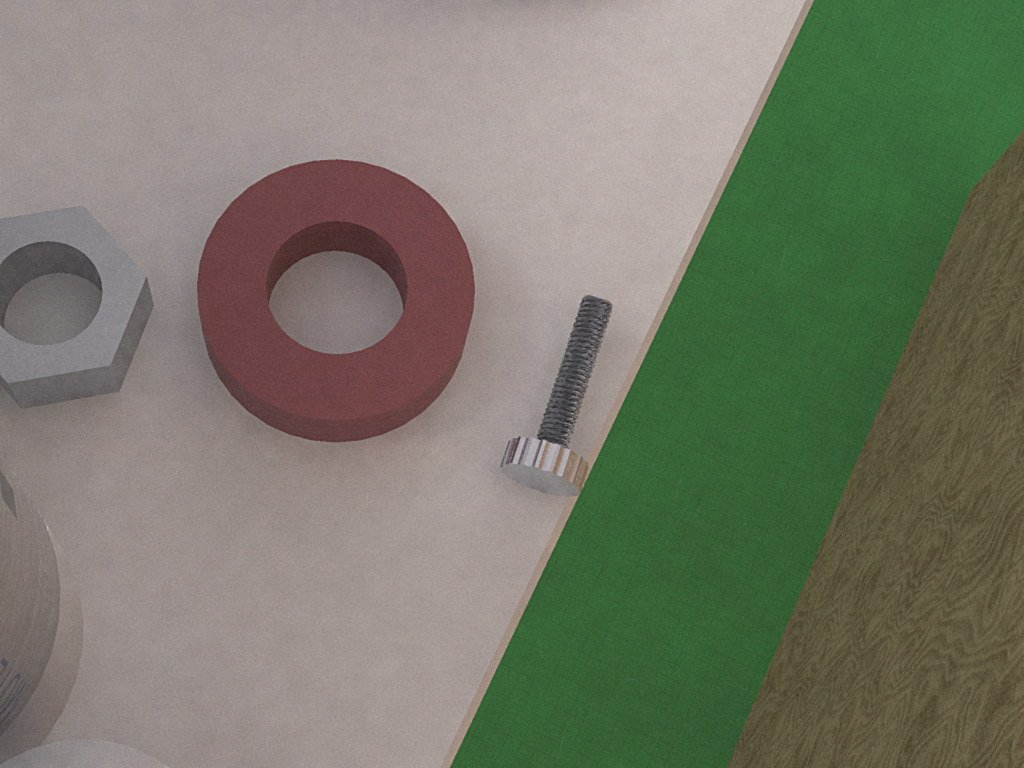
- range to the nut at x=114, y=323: 40.6 cm
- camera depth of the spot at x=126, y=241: 43.3 cm
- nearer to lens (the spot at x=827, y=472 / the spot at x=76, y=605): The spot at x=76, y=605
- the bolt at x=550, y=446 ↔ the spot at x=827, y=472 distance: 72.5 cm
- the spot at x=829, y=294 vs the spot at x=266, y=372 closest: The spot at x=266, y=372
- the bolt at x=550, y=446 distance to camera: 41.0 cm
